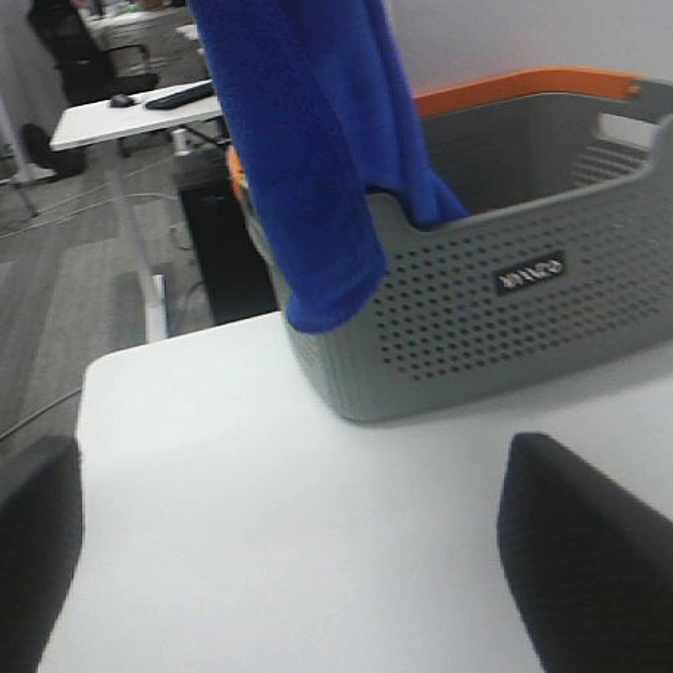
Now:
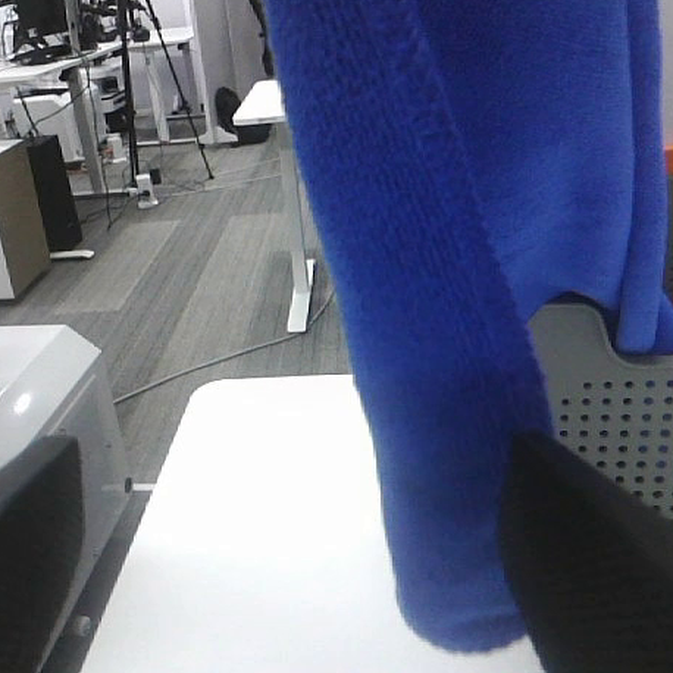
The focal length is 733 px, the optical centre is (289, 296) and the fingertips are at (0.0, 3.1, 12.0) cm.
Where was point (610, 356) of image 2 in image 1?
[409, 230]
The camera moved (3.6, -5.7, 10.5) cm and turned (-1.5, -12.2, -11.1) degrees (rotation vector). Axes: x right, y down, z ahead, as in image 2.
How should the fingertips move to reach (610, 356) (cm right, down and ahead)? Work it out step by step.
Same point in image 1: (409, 230)
Lens distortion: small
With the camera's turn undone = (409, 230) rotated by (1.5, 12.2, 11.1) degrees = (591, 248)
Parallax in y = 248 - 356 = -108 px
Pixels from centre = 248 - 296 = -48 px
Depth = (focal length * move down - pixels from centre * move ahead) / parallax = (733 * (-5.7) - (-48) * 10.5) / (-108) = (-4178.1 - (-504)) / (-108) = -3674.1 / (-108) = 34.0 cm
Right of the camera = (x - centre x) * depth / focal length = (610 - 289) * 34.0 / 733 = 14.9 cm
Down from the camera = (y - centre y) * depth / focal length = (356 - 296) * 34.0 / 733 = 2.8 cm
From the fingertips = (right, down, depth) - fingertips = (14.9, 2.8, 34.0) - (0.0, 3.1, 12.0) = (14.9, -0.3, 22.0) cm
If I closed now, would that point be between the fingertips? no
